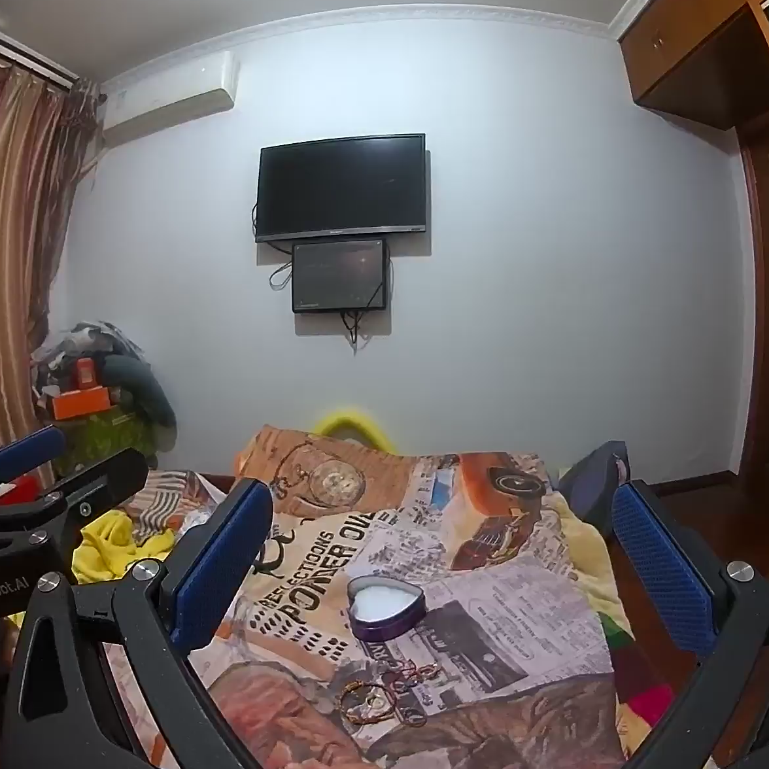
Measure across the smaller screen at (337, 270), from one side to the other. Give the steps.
Real size ≈ 28.5 cm
Edges: (337, 240), (339, 310)
Size in pixels = √((339 − 337)² + (310 − 240)²) = 70 px
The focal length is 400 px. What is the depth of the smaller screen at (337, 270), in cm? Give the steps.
Distance from the camera = focal length × real size ÷ size in pixels = 400 × 28.5 ÷ 70 = 162.9 cm
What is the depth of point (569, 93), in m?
1.541
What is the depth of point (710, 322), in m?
1.723
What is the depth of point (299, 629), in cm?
39.2
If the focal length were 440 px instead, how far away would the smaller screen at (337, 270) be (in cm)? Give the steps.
Distance from the camera = focal length × real size ÷ size in pixels = 440 × 28.5 ÷ 70 = 179.1 cm
